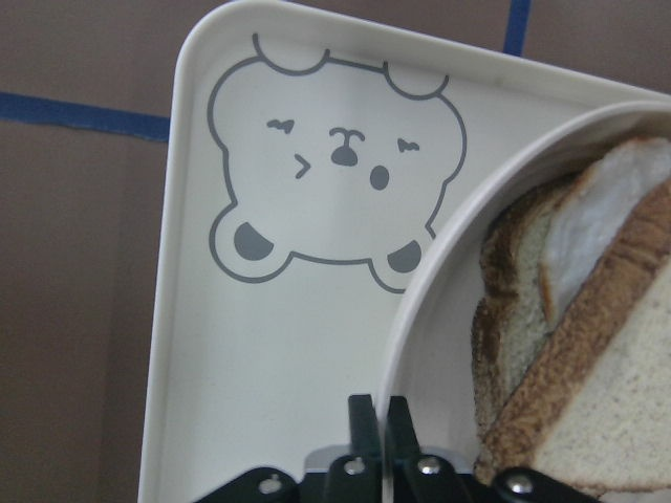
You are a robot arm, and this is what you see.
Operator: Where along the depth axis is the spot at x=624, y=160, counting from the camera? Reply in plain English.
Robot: Somewhere near 14.7 centimetres.
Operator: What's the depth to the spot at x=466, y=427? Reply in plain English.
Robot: About 17.1 centimetres from the camera.
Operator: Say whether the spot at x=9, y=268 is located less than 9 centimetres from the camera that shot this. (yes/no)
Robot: No.
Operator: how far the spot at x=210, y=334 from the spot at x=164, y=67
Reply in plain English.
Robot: Around 10.9 centimetres.
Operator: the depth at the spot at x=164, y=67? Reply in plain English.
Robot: It's about 18.7 centimetres away.
